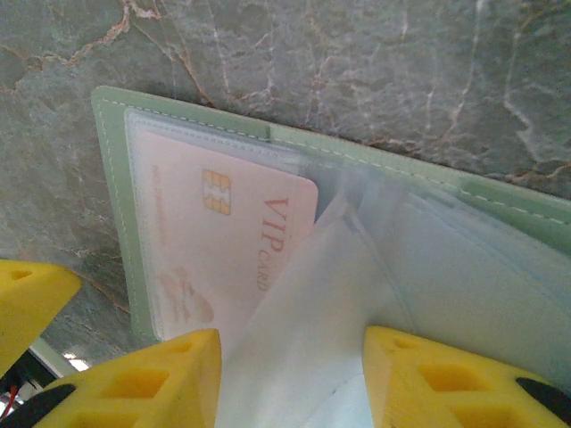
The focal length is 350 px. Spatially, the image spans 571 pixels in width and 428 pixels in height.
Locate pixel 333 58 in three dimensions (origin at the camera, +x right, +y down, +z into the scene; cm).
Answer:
(0.9, -3.2, 7.2)

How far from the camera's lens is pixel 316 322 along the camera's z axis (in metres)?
0.095

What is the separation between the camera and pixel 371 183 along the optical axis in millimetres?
73

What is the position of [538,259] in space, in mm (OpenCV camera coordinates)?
(45, 9, 63)

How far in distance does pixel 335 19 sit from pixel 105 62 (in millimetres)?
77

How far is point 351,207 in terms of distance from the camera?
7.7 cm

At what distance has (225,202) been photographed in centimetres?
9.2

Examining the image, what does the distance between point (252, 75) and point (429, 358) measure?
2.93 inches

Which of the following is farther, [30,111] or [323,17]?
[30,111]

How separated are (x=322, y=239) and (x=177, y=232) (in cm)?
4.8

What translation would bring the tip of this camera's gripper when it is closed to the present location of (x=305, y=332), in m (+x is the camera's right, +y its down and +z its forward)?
(0.004, -0.001, 0.006)

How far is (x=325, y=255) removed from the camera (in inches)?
3.34

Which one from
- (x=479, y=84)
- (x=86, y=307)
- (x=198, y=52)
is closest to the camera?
(x=479, y=84)

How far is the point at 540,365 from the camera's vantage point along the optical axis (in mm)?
69

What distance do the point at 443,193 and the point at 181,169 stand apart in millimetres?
66

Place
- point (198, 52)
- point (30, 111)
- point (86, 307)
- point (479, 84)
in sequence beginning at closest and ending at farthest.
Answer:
1. point (479, 84)
2. point (198, 52)
3. point (30, 111)
4. point (86, 307)

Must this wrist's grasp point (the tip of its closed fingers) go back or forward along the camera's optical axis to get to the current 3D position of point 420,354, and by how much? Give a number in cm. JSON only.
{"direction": "back", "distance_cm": 2.0}

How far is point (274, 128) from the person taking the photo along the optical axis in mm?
82

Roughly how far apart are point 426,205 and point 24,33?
0.147 meters

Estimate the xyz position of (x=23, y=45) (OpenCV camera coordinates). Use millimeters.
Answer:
(-97, -61, 126)

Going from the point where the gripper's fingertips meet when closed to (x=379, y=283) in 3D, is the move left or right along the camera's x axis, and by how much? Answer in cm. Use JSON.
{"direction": "right", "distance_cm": 2.1}

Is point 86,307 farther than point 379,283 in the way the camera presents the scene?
Yes

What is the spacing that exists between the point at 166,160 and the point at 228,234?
1.05 inches

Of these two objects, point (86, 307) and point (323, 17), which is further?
point (86, 307)

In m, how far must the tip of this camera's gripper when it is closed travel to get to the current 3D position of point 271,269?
0.020

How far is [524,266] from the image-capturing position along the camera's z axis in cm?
6.4

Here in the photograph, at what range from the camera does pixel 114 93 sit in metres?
0.107
